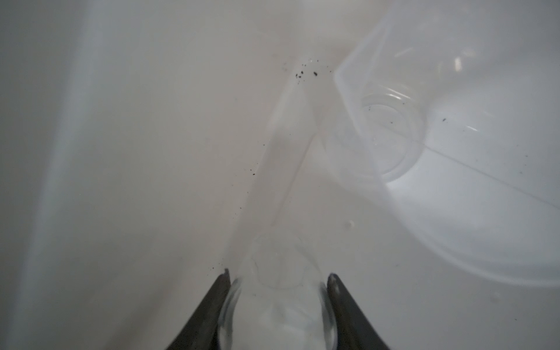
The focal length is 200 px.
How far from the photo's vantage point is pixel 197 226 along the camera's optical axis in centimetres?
15.9

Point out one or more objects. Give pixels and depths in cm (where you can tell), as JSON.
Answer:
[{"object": "white bin", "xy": [121, 152], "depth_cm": 15.9}, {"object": "small clear jar", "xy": [278, 302]}]

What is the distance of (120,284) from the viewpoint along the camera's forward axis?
0.173m

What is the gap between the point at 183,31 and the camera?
14.3 cm

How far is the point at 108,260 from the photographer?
17.1 centimetres

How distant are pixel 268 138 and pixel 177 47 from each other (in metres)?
0.092

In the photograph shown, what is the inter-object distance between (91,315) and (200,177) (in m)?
0.165

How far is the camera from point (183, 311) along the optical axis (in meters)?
0.169

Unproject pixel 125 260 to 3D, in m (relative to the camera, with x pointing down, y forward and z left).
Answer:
(0.070, 0.169, 0.133)

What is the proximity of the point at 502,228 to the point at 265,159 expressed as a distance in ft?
0.556

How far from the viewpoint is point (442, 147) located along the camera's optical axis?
132mm

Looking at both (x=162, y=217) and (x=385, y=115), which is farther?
(x=162, y=217)

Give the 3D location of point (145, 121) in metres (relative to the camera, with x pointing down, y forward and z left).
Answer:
(-0.039, 0.154, 0.104)

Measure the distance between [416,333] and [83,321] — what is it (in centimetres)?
28.7

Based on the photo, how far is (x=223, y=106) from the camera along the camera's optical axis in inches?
5.74

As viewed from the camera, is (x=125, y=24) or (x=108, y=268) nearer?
(x=125, y=24)

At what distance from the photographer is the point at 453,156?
13.2 cm
